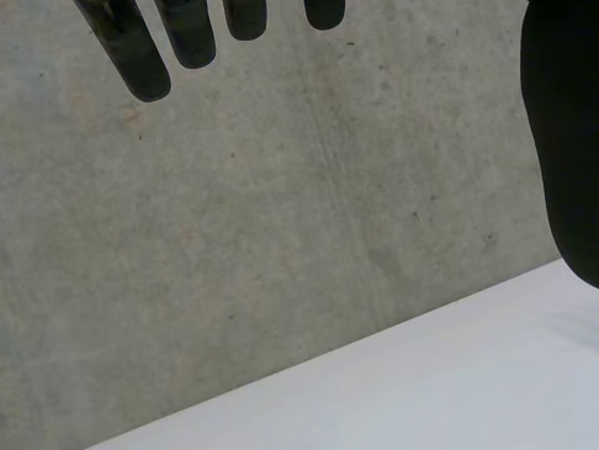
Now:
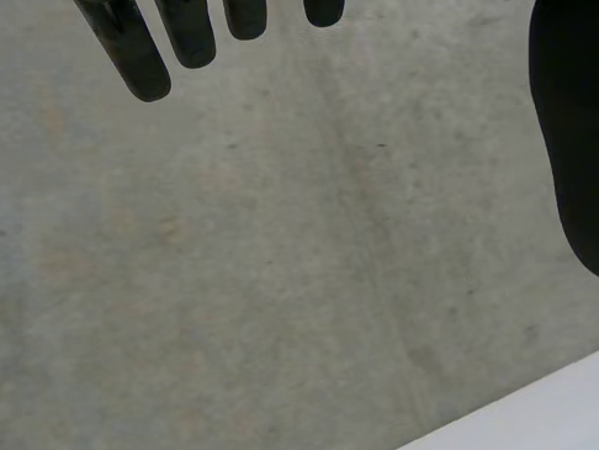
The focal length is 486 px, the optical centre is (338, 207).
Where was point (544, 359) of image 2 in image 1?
[500, 266]
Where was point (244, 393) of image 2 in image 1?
[204, 282]
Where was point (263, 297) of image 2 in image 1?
[225, 189]
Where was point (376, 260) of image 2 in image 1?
[340, 160]
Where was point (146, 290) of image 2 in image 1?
[105, 175]
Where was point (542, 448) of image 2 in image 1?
[488, 335]
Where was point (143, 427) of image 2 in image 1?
[103, 308]
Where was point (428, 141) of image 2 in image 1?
[399, 42]
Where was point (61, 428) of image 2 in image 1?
[20, 305]
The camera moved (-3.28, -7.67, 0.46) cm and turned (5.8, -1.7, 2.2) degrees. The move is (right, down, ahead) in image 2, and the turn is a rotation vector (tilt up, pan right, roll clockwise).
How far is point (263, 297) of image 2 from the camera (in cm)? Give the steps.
In image 1: (225, 189)
Lens distortion: small
Corrected for the turn = (225, 189) rotated by (-5.8, 1.7, -2.2) degrees = (240, 242)
Disparity in y = 242 - 297 = -55 px
Pixels from centre = 242 - 207 = 35 px
Depth = (focal length * move down - pixels from centre * move ahead) / disparity = (486 * (-7.67) - 35 * 0.46) / (-55) = (-3727.62 - 16.1) / (-55) = -3743.72 / (-55) = 68.1 cm
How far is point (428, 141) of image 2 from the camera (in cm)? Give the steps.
In image 1: (399, 42)
Lens distortion: small
Corrected for the turn = (399, 42) rotated by (-5.8, 1.7, -2.2) degrees = (406, 92)
Disparity in y = 92 - 141 = -49 px
Pixels from centre = 92 - 207 = -115 px
Depth = (focal length * move down - pixels from centre * move ahead) / disparity = (486 * (-7.67) - (-115) * 0.46) / (-49) = (-3727.62 - (-52.9)) / (-49) = -3674.72 / (-49) = 75.0 cm
